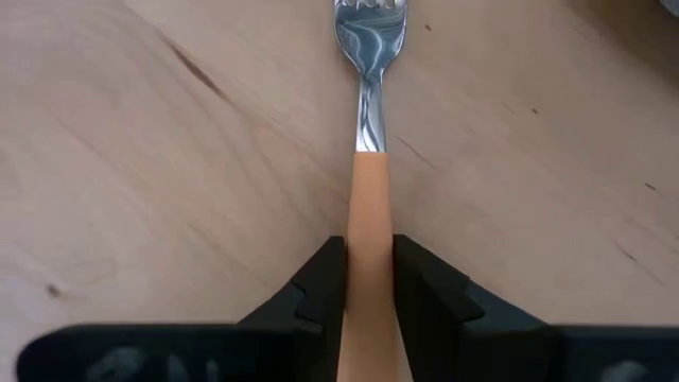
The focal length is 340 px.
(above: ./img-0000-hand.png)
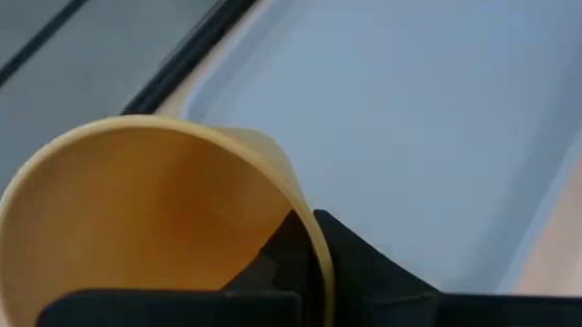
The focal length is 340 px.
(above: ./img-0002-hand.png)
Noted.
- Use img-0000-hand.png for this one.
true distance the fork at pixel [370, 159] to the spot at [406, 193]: 2 centimeters
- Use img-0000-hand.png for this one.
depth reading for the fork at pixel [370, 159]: 10 centimeters
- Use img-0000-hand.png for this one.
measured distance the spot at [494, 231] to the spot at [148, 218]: 12 centimeters
